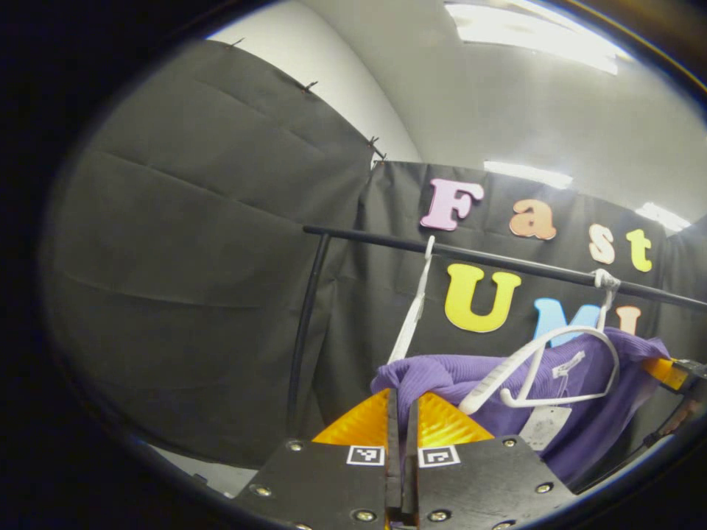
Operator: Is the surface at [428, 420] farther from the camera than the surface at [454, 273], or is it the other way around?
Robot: The surface at [454, 273]
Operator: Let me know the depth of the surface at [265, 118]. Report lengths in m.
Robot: 0.780 m
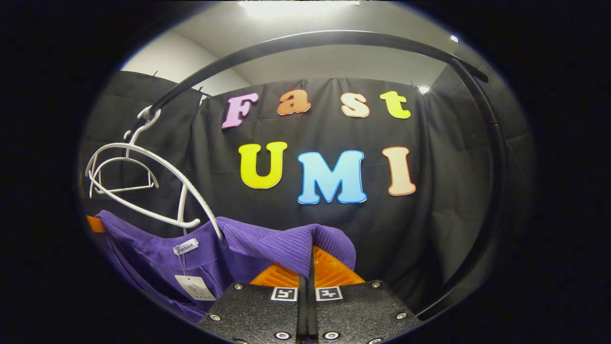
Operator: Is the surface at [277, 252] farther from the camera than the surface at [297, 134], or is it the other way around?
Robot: The surface at [297, 134]
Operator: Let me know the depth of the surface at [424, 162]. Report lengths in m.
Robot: 0.706 m
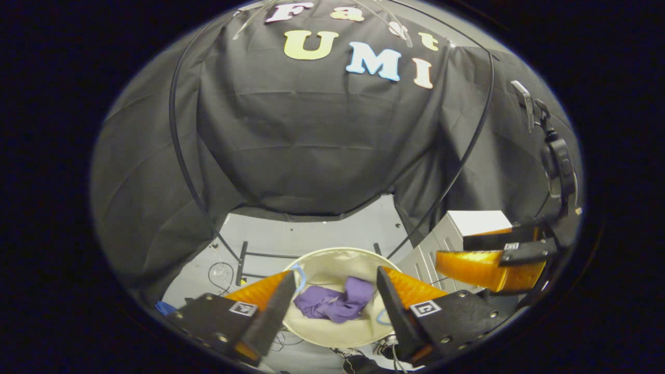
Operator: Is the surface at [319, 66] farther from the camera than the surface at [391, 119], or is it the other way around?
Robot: The surface at [391, 119]
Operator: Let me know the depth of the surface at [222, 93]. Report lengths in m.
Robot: 0.553 m
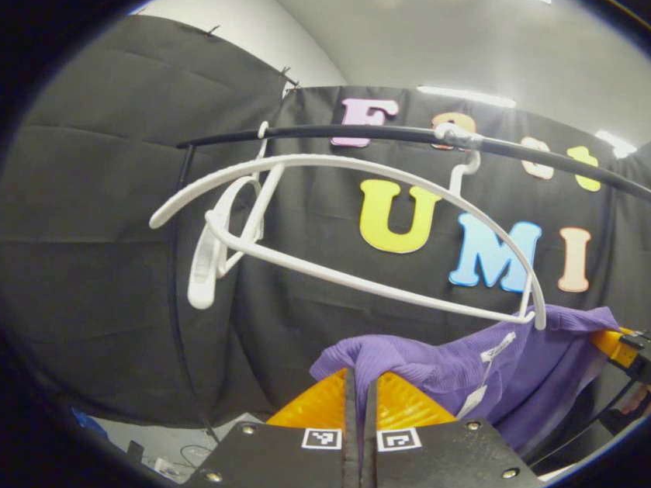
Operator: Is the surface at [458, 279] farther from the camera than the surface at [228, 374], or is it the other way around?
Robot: The surface at [228, 374]
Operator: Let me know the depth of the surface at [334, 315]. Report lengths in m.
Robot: 0.906 m
